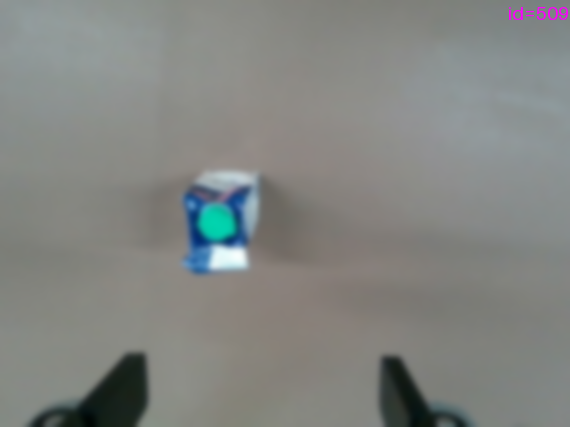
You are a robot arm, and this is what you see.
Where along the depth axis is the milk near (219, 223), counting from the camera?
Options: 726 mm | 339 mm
339 mm
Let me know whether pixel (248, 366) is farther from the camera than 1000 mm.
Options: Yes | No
No
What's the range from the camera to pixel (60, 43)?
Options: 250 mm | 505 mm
505 mm
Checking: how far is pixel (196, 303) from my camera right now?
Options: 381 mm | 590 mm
590 mm
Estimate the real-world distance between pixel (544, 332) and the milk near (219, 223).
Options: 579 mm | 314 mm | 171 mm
579 mm
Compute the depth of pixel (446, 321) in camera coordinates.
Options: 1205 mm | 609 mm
609 mm
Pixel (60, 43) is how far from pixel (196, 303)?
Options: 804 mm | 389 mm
389 mm
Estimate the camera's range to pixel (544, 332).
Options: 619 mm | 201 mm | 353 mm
619 mm
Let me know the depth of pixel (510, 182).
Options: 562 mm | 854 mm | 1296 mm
562 mm
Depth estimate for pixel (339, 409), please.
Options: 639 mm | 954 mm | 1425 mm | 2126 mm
639 mm
